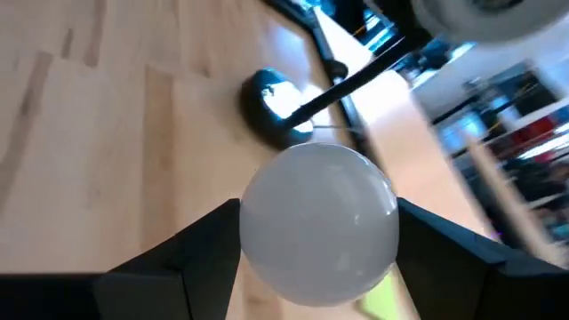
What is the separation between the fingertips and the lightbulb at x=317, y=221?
around 17 millimeters
